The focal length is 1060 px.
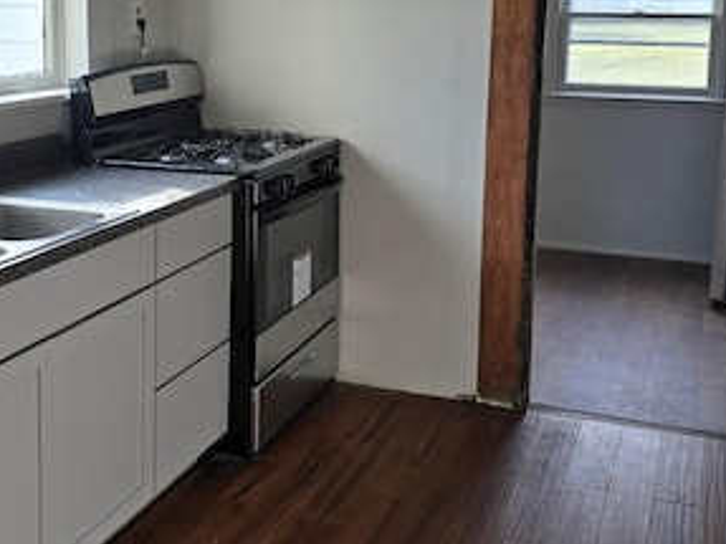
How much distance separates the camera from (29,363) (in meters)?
2.15

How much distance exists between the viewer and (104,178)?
292 centimetres

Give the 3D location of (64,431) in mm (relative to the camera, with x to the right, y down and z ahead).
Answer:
(-654, 345, 2321)

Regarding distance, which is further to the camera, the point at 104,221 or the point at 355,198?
the point at 355,198

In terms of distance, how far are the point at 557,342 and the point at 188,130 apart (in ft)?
5.82

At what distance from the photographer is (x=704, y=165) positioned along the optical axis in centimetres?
573

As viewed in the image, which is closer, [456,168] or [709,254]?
[456,168]

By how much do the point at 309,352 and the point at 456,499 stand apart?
77cm

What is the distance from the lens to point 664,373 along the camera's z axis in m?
4.09

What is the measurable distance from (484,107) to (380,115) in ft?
1.17

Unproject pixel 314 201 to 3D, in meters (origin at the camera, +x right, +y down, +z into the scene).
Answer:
(-0.16, -0.23, 3.39)

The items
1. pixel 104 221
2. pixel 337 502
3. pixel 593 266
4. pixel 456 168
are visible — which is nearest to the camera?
pixel 104 221

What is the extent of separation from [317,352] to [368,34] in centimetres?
109

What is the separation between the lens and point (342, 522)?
114 inches

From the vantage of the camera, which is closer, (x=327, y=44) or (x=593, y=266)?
(x=327, y=44)

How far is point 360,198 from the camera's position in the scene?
365 cm

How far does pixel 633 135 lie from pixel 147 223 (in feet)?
12.8

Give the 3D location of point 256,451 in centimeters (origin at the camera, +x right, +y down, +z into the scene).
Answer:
(-32, 53, 321)

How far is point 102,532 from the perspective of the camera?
2.56m

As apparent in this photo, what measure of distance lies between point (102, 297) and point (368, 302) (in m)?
1.48

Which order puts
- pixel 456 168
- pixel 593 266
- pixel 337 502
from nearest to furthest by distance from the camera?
1. pixel 337 502
2. pixel 456 168
3. pixel 593 266

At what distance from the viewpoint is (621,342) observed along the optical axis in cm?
442

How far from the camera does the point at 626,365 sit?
4.16 metres
